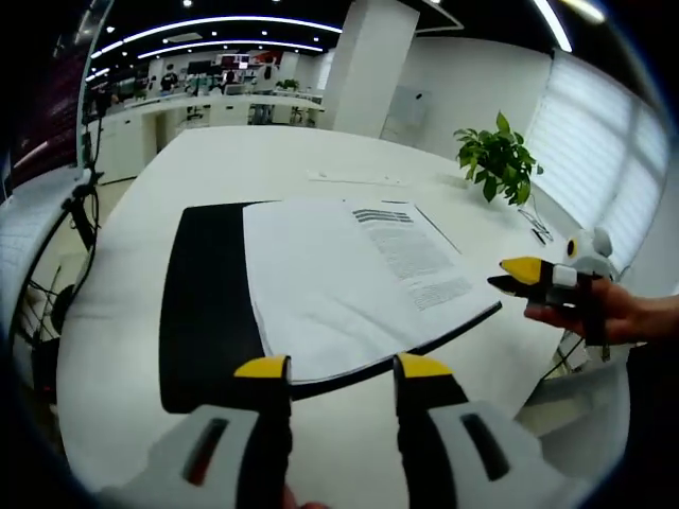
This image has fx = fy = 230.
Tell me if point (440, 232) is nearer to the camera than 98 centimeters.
yes
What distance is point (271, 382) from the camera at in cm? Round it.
8
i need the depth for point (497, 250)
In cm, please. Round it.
48
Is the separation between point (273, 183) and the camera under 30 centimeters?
no
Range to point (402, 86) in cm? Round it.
279
